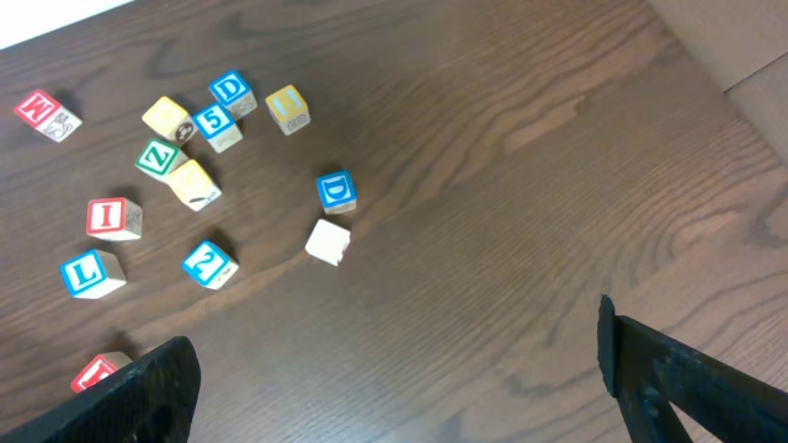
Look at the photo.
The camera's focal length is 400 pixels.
Along the approach axis, how far is the plain-faced cube ahead of the jaws in m? Digits only. 0.244
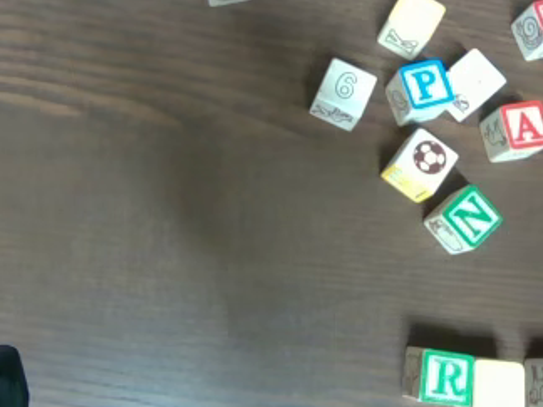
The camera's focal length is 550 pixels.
Along the approach axis, how far is the yellow-faced cube ahead of the jaws in m? Digits only. 0.151
